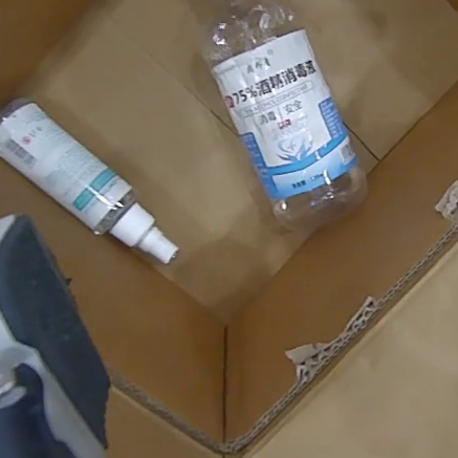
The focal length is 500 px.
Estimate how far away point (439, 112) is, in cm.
35.4
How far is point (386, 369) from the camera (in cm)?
23.7
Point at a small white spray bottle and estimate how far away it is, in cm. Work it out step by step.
Position in the image: (69, 176)
Edges: (66, 210), (105, 164)
Size in pixels = sqrt((105 - 66)**2 + (210 - 164)**2) = 60 px
Real size ~ 3.8 cm
Depth = focal length * real size / size in pixels = 500 * 3.8 / 60 = 31.7 cm
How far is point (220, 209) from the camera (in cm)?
37.0
